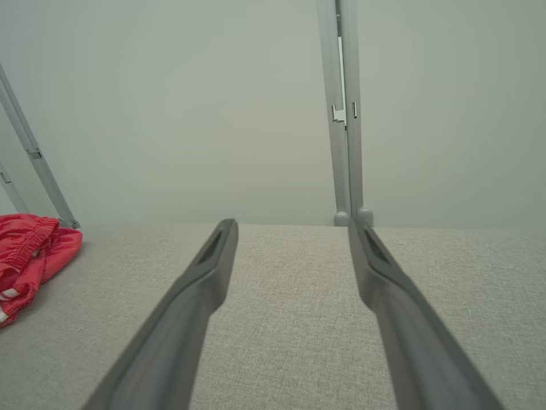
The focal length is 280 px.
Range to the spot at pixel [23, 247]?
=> 370 mm
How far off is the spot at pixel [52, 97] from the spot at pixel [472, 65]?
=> 1028 mm
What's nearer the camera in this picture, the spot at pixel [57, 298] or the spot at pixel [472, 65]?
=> The spot at pixel [57, 298]
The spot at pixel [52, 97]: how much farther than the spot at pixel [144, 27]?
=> 157 mm
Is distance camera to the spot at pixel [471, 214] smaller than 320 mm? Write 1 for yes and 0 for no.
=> 0
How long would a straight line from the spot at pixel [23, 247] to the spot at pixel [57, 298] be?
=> 91 mm
